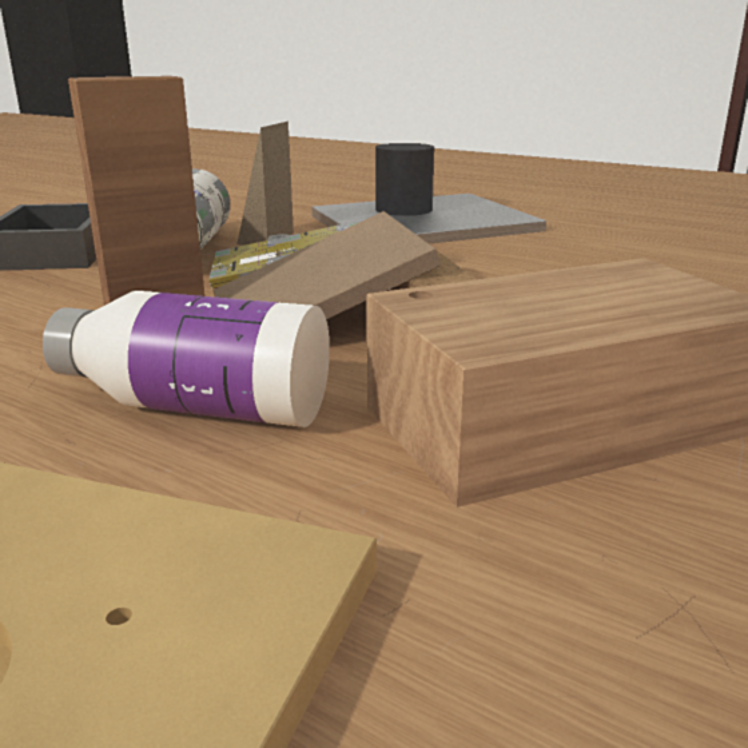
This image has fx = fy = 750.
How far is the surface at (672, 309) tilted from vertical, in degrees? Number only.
90
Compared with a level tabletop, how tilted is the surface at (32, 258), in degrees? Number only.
90
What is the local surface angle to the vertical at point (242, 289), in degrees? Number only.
69
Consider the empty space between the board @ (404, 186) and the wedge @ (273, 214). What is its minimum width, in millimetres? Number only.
34
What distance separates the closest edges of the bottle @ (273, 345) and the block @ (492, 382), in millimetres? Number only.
19
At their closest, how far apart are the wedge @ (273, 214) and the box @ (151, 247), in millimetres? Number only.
157
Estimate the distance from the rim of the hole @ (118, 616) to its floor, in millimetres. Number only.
4
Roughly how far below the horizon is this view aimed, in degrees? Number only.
24
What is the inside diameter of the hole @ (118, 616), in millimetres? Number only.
7
